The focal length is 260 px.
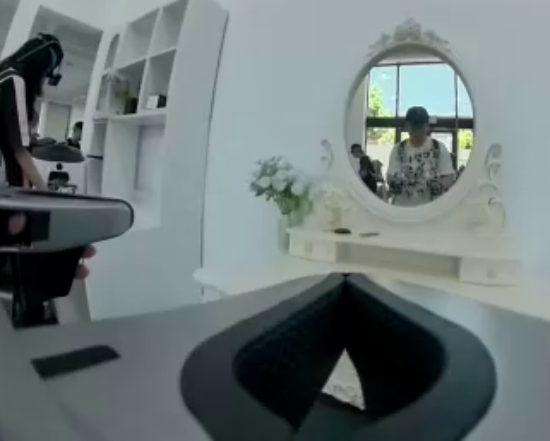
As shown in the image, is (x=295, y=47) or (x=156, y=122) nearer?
(x=295, y=47)

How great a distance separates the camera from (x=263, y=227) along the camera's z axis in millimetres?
1105

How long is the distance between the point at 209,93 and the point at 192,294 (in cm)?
100.5

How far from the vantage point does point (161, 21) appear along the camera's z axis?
1.099 meters

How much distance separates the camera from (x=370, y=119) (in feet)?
2.611

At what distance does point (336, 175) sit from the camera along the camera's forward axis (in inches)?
34.86

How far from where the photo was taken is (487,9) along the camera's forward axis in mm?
477

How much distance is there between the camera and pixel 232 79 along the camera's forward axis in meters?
1.114

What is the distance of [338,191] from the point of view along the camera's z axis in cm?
88.6

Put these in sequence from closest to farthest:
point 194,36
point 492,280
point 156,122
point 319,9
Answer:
point 492,280
point 319,9
point 194,36
point 156,122

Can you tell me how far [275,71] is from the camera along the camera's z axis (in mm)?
973

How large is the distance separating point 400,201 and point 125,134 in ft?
5.115

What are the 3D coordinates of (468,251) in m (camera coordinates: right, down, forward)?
(0.530, 0.119, 0.619)

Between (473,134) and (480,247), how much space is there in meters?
0.356

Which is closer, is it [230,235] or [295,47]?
[295,47]

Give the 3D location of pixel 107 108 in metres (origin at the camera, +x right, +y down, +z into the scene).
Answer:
(-1.019, -0.576, 1.377)

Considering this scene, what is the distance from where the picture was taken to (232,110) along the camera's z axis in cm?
113.2

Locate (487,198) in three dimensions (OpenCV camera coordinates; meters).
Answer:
(0.630, -0.031, 0.621)

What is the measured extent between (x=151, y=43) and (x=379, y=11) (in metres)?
1.124

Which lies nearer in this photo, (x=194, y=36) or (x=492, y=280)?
(x=492, y=280)

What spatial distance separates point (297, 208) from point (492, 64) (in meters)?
0.845

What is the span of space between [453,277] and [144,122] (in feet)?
5.265

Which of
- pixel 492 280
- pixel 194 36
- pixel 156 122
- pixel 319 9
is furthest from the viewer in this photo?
pixel 156 122
